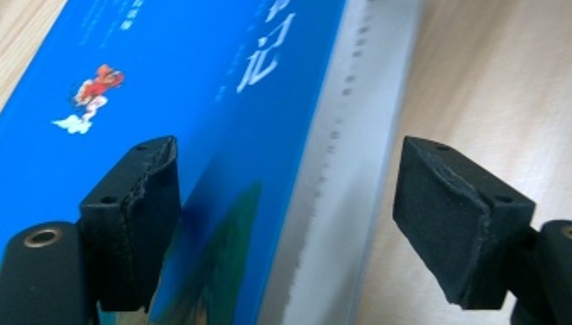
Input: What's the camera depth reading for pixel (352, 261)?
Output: 14.5 cm, roughly.
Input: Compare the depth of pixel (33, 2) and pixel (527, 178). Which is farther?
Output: pixel (33, 2)
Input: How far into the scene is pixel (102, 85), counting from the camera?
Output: Around 15.4 cm.
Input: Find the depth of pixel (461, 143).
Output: The camera is 16.0 cm from pixel (461, 143).
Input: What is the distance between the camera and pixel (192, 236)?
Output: Looks like 10.1 cm.
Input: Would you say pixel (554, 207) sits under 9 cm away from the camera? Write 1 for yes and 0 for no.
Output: 0
